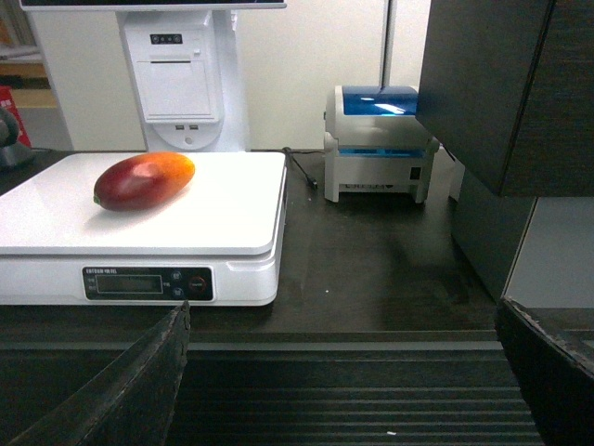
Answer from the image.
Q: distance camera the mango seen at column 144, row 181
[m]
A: 0.403 meters
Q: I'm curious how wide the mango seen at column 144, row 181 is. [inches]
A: 2.4 inches
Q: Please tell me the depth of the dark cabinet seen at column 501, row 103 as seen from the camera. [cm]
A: 28.0 centimeters
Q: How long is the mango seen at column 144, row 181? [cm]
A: 10.9 centimeters
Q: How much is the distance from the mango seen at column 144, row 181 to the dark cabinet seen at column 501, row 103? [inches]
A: 13.6 inches
